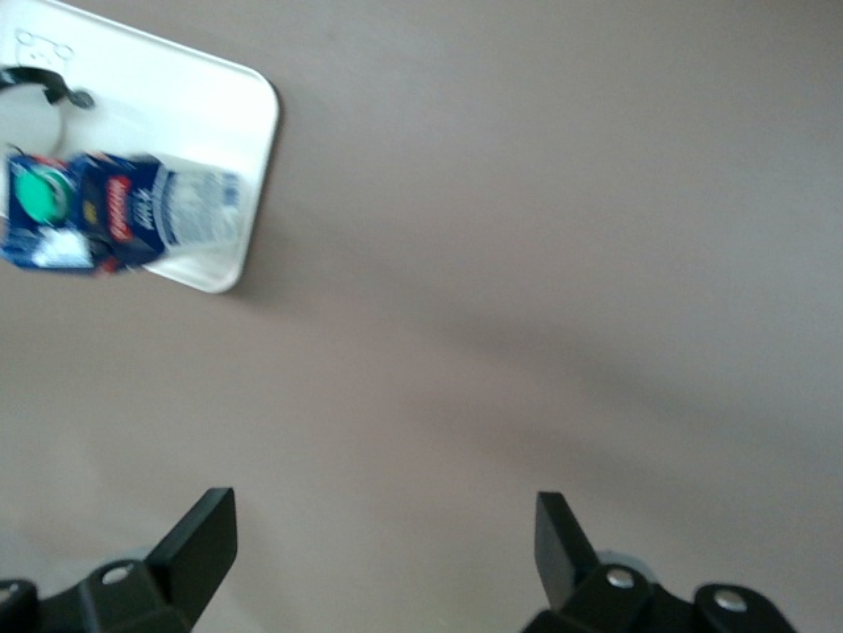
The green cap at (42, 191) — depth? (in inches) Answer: 12 inches
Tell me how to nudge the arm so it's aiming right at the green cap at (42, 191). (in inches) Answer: 9 inches left, then 5 inches up
